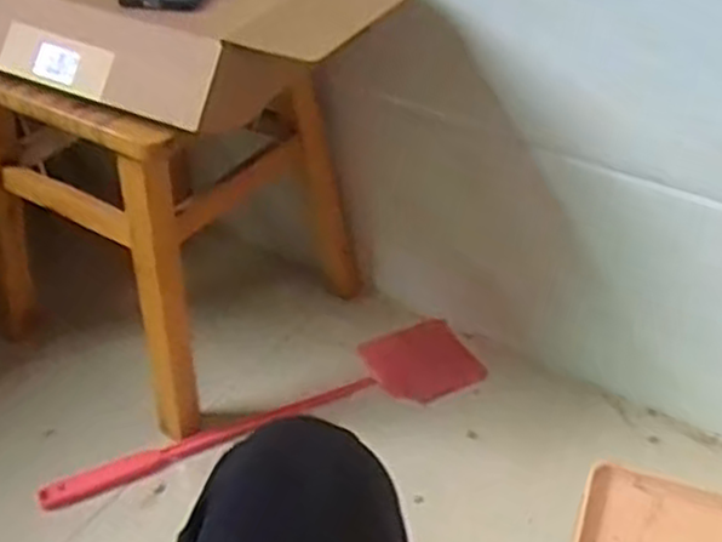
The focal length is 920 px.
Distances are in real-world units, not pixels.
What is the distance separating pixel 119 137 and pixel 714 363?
2.188 ft

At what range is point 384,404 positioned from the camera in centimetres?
110.3

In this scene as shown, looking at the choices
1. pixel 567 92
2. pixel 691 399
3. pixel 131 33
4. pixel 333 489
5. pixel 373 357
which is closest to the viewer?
pixel 333 489

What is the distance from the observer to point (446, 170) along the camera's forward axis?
4.084ft

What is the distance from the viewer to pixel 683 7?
0.839 metres

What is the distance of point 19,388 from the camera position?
44.07 inches

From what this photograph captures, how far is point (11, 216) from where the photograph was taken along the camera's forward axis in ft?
3.650

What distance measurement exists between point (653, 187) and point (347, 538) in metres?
0.572

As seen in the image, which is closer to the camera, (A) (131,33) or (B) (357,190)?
(A) (131,33)

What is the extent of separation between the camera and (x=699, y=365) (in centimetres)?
102.9

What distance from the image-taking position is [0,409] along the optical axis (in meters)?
1.094

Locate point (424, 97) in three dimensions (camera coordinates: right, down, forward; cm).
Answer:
(8.2, -22.3, 118.8)

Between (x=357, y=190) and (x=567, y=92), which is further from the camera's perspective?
(x=357, y=190)

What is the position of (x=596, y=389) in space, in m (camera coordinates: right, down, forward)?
(0.277, 0.140, 1.107)

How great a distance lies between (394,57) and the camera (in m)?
1.144

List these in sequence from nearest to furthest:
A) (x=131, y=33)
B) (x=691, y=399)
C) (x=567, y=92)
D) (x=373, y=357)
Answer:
(x=131, y=33), (x=567, y=92), (x=691, y=399), (x=373, y=357)

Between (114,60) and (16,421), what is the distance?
466 millimetres

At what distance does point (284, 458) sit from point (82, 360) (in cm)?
73.0

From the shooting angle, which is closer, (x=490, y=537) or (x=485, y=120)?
(x=490, y=537)

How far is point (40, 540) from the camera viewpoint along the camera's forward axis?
96.5cm

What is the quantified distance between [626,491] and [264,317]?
0.531m

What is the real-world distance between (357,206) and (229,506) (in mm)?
793

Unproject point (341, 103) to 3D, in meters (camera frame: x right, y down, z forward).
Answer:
(-0.025, -0.210, 1.156)
